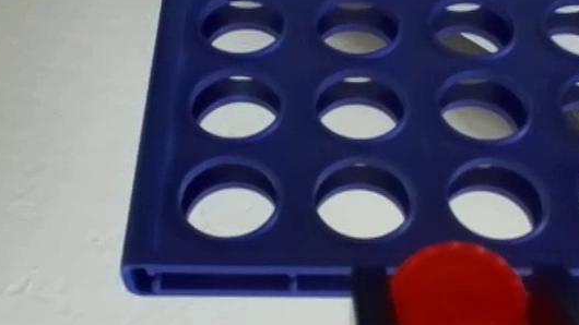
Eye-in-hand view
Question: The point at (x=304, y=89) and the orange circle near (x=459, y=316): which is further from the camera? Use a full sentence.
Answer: Of the point at (x=304, y=89) and the orange circle near (x=459, y=316), the one sitting further away is the point at (x=304, y=89).

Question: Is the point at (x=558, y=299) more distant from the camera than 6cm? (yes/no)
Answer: Yes.

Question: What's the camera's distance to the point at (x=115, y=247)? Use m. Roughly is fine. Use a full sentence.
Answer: From where the picture was taken, the point at (x=115, y=247) is about 0.32m away.

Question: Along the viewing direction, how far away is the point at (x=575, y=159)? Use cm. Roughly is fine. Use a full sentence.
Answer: The depth of the point at (x=575, y=159) is 21cm.

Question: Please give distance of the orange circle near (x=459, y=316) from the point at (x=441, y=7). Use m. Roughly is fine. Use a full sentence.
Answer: In the real scene, the orange circle near (x=459, y=316) and the point at (x=441, y=7) are separated by 0.12m, point to point.

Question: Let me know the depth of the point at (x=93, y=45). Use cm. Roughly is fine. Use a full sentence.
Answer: The camera is separated from the point at (x=93, y=45) by 37cm.

